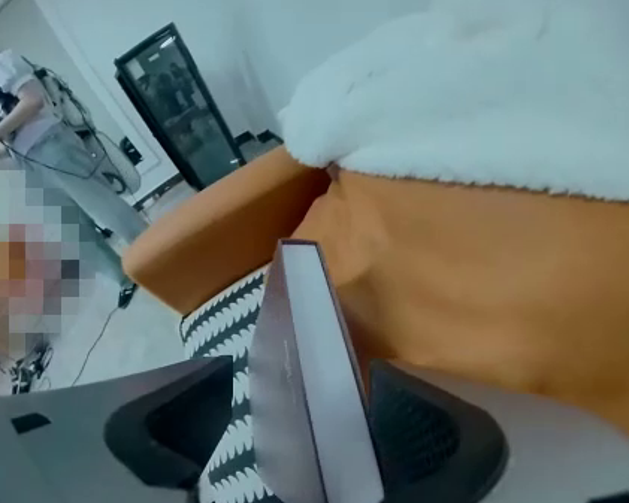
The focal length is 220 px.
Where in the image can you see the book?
(315, 384)

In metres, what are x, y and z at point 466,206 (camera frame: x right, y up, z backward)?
(0.103, 0.030, -0.137)

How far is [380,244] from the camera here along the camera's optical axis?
189 mm

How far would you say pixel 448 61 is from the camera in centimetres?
14.3

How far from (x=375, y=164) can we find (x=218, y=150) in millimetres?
1356

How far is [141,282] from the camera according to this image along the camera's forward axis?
35.8 cm

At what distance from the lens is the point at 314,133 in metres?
0.255

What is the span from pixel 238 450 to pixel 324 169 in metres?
0.442

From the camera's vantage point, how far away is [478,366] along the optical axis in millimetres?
116

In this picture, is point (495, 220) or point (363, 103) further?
point (363, 103)

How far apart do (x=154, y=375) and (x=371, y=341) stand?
15.9 cm

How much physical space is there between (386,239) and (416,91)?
0.418 feet

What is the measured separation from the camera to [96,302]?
3.831ft

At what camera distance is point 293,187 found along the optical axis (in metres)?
0.358

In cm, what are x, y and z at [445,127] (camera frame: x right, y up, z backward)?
(9.6, 8.8, -13.9)

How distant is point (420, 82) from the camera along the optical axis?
0.508 feet

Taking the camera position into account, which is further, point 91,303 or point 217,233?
point 91,303

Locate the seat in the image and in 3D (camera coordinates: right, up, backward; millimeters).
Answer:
(221, 324), at (-167, -135, -379)

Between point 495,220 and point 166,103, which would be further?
point 166,103
